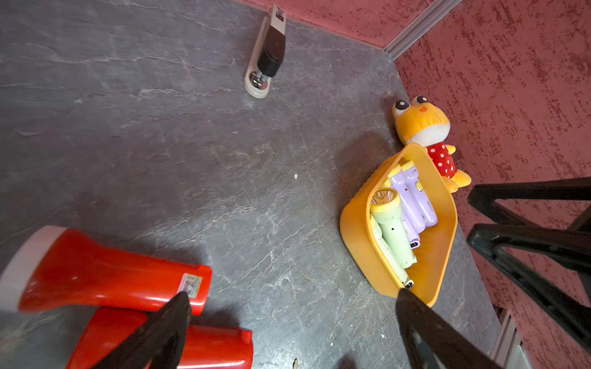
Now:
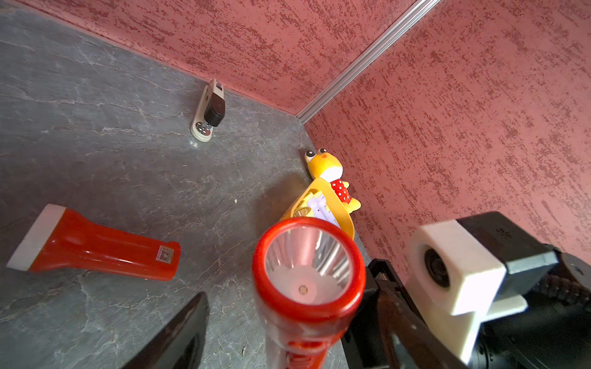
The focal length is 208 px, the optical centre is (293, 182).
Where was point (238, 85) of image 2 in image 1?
[308, 11]
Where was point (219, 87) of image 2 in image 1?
[280, 16]
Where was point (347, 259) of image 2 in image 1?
moved
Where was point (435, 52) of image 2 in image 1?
out of view
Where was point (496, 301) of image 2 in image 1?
out of view
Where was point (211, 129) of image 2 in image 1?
[269, 80]
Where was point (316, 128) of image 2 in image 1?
[413, 65]
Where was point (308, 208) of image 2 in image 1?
[393, 190]
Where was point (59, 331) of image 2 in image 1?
hidden
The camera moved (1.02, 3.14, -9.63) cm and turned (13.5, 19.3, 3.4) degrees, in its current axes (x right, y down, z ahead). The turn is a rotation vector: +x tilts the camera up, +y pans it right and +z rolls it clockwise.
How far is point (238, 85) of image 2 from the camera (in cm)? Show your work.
Match in image 1: (308, 11)
Lens distortion: small, but non-square pixels can throw off triangulation
Depth ~ 57.3 cm
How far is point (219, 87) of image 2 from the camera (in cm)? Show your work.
Match in image 1: (280, 16)
Lens distortion: small, but non-square pixels can throw off triangulation
Depth ~ 42.7 cm
